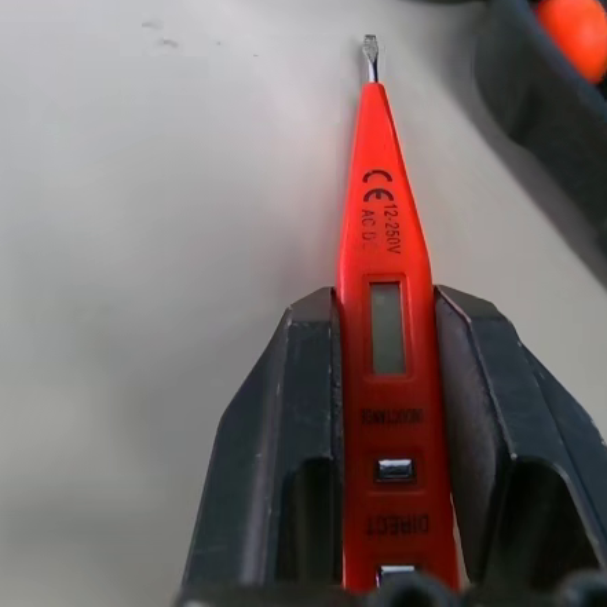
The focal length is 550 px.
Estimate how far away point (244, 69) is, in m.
0.12
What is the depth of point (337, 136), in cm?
11.9
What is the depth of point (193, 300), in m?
0.10
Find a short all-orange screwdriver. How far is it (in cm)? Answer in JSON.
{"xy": [376, 208], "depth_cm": 9.9}
